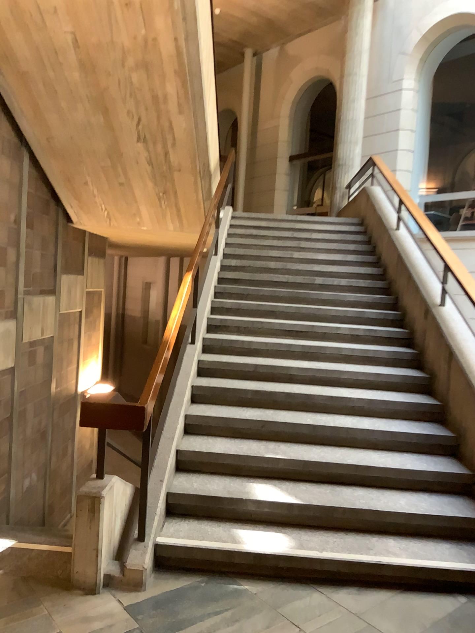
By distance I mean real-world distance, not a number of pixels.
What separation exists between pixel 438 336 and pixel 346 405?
0.96 meters

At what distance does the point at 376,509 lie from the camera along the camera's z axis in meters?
3.19

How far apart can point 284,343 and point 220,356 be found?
0.62m

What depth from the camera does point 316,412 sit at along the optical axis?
3.97 metres

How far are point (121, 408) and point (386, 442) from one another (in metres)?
2.06

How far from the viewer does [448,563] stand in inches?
110

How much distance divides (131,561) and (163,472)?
56cm

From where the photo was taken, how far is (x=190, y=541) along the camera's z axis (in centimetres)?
288

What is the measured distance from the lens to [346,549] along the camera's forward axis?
2.91 m

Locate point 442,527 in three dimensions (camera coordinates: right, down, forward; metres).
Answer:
(1.23, 1.29, 3.15)

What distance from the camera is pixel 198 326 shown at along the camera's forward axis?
421 centimetres

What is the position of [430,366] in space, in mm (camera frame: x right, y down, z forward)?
(1595, 464, 4348)

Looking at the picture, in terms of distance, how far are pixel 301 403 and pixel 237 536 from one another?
1.30 metres

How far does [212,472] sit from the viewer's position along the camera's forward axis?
3.45m

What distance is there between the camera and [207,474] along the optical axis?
135 inches

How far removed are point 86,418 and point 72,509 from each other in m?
0.47

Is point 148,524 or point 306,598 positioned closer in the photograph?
point 306,598

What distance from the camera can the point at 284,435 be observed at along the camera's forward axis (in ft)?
12.3

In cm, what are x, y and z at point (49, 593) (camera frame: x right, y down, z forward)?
(-91, 139, 258)
